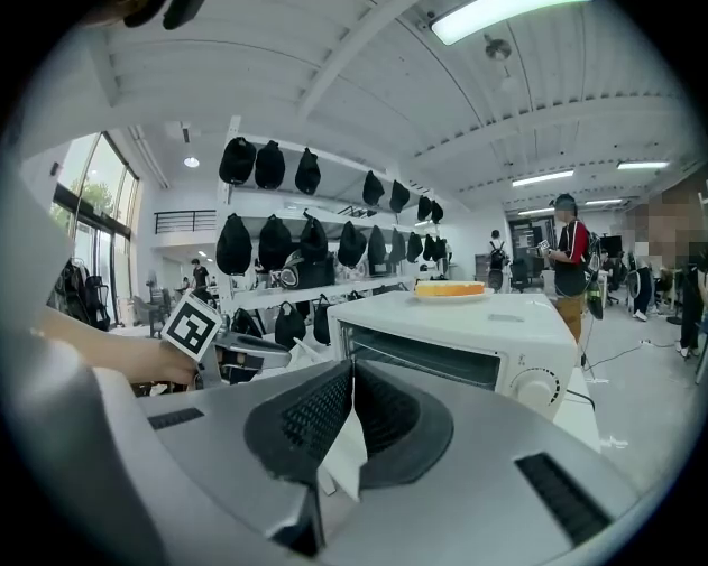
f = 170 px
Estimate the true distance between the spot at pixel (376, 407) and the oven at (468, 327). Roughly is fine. about 16 centimetres
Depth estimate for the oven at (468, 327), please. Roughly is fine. about 18 centimetres
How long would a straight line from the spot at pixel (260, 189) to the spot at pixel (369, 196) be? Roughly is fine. about 90 centimetres
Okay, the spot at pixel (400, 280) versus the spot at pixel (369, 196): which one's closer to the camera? the spot at pixel (369, 196)
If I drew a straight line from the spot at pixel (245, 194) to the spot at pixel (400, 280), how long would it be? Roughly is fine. about 146 centimetres
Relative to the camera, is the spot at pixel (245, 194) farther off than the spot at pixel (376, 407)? yes
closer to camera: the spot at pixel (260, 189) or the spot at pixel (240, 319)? the spot at pixel (240, 319)
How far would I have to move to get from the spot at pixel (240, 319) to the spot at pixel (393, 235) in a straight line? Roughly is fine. about 114 centimetres
